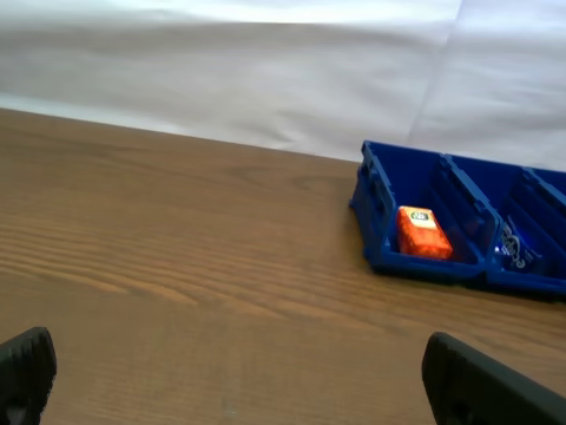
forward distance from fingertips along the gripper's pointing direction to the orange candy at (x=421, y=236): 26.3cm
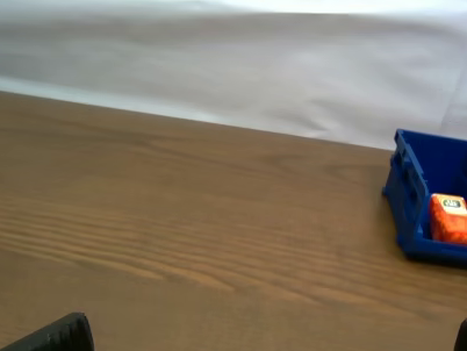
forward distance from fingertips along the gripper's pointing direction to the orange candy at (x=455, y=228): 25.7cm
